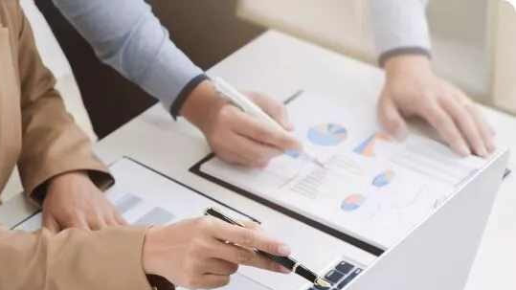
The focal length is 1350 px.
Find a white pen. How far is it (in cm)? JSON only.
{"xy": [256, 112], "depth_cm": 143.8}
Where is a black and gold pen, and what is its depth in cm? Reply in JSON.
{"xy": [274, 257], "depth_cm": 112.2}
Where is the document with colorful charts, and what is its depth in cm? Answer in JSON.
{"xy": [353, 172], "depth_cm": 140.4}
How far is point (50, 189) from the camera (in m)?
1.384
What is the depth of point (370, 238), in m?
1.310
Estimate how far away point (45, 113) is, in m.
1.449
